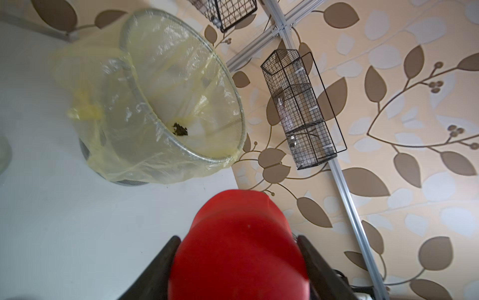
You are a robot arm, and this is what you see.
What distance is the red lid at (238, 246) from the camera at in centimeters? 7.2 cm.
